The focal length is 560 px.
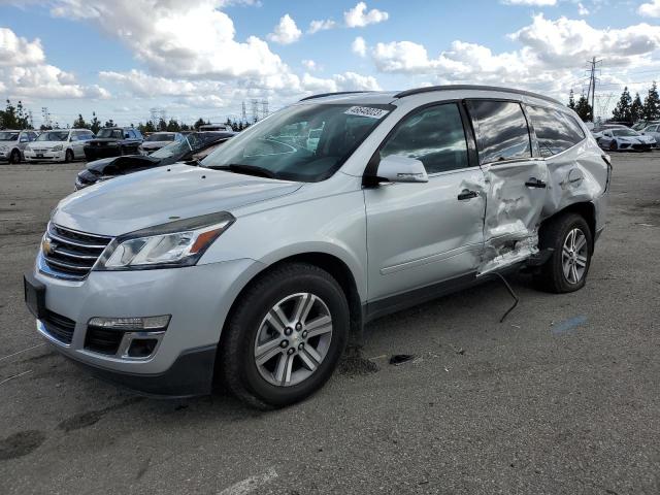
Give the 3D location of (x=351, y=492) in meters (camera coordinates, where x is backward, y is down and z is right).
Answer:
(-2.36, 1.04, 0.09)

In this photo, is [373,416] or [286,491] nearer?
[286,491]

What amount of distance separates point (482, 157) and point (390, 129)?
0.89 metres

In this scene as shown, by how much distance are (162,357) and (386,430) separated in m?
1.17

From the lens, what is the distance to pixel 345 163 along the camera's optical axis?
3314 mm

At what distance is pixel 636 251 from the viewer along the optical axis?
21.8 ft

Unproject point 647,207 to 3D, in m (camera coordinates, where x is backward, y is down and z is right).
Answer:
(-10.15, -0.72, 5.79)

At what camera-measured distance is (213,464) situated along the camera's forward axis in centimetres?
257

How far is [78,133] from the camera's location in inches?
1082

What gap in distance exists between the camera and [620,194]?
12.2m

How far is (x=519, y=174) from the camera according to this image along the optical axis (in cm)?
429

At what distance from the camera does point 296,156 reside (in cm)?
357

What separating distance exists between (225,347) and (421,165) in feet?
4.86

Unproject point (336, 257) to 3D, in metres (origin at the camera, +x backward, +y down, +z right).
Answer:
(-3.12, 0.06, 0.04)

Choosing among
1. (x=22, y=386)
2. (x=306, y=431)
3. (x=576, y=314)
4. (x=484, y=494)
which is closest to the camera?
(x=484, y=494)

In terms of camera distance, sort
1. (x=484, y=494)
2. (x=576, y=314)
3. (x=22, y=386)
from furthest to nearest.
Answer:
(x=576, y=314), (x=22, y=386), (x=484, y=494)

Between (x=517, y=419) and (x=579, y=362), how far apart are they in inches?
37.2

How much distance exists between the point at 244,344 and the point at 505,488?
1.35 meters

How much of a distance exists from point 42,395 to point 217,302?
1412mm

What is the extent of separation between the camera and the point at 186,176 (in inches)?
141

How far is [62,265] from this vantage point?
2.89 m

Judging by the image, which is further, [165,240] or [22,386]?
[22,386]

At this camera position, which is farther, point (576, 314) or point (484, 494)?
point (576, 314)
